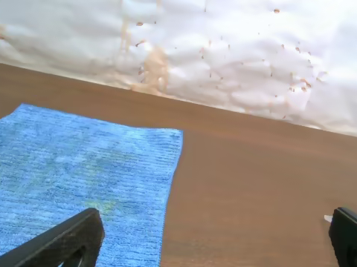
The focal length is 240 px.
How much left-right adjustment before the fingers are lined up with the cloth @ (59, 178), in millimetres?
207 millimetres left to line up with the cloth @ (59, 178).
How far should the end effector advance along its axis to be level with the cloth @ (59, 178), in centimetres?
16.9 centimetres ahead.
